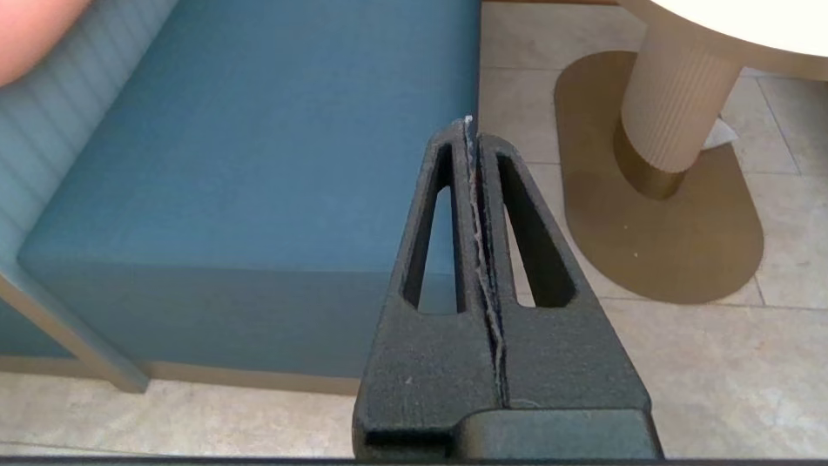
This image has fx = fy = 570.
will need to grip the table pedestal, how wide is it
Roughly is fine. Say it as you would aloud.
Forty centimetres
